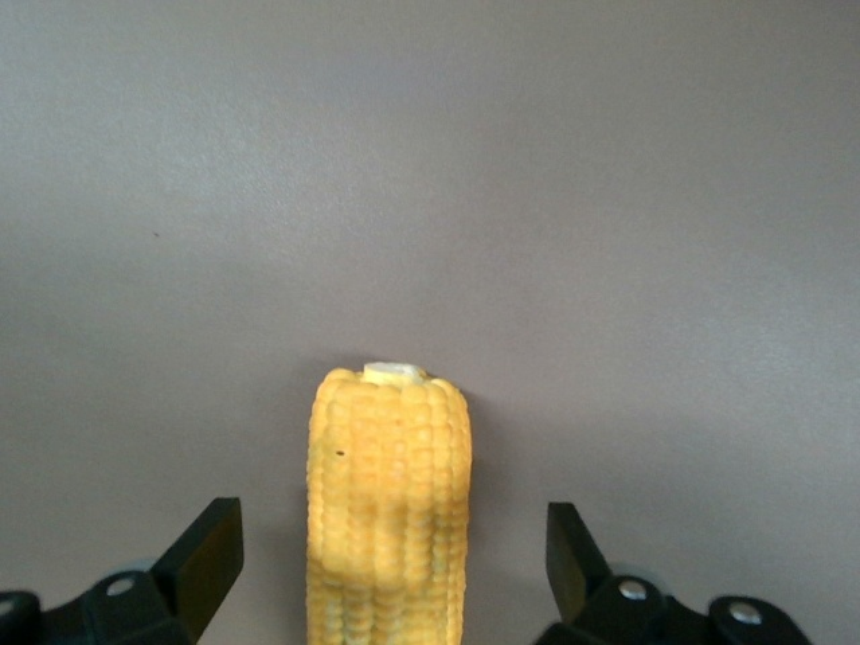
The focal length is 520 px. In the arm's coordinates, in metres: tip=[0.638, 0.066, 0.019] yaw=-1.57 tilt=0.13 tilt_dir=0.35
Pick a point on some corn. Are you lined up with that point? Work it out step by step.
Corn: pixel (390, 499)
Spot straight below the gripper: (399, 513)
Gap right in the picture ≈ 0.000 m
Gap up in the picture ≈ 0.013 m
Picture right, in the arm's axes = (cos(yaw), sin(yaw)) = (cos(-1.57), sin(-1.57)) = (0.001, -1.000)
Picture up, in the arm's axes = (-sin(yaw), cos(yaw)) = (1.000, 0.001)
Move = gap right × picture right + gap up × picture up = 0.000 × (0.001, -1.000) + 0.013 × (1.000, 0.001) = (0.013, 0.000) m
Target = tip + move = (0.638, 0.066) + (0.013, 0.000) = (0.651, 0.066) m
Length of the move = √(0.013² + 0.000²) = 0.013 m
Lined up (within 0.02 m)? 0.013 < 0.02, so yes
